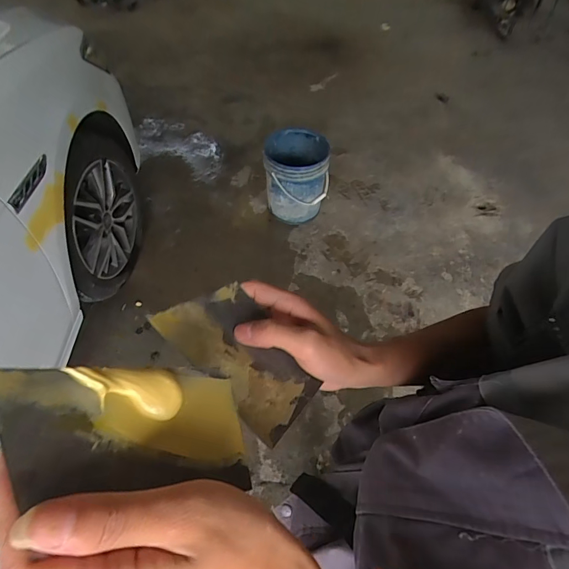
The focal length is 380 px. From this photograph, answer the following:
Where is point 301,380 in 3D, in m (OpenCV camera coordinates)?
(0.014, 0.079, 0.310)

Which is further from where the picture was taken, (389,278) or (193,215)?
(193,215)

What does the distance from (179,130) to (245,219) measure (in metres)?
0.68

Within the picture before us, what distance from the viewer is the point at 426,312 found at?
5.264 ft

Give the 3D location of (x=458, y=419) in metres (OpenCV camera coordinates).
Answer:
(0.106, 0.082, 0.228)

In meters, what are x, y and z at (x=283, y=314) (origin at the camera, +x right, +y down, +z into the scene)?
(-0.001, 0.025, 0.317)

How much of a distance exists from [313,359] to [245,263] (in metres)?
1.51

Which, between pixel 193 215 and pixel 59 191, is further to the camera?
pixel 193 215

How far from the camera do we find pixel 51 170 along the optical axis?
1.02 meters

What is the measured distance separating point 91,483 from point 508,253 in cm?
196.6

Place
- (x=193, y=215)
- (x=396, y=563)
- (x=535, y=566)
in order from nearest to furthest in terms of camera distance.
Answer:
(x=535, y=566) → (x=396, y=563) → (x=193, y=215)

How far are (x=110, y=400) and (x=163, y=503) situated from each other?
5.6 cm

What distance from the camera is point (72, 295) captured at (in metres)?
1.16

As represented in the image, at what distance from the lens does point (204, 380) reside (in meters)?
0.23

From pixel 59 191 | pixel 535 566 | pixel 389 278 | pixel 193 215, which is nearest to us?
pixel 535 566

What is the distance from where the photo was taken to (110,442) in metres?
0.18

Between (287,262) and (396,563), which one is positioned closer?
(396,563)

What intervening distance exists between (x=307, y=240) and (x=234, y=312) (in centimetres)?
150.2

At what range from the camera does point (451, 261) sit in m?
1.72

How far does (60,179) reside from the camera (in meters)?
1.06

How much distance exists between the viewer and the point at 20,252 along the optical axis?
0.92m

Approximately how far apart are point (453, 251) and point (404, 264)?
0.25m

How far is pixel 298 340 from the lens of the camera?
0.29 meters
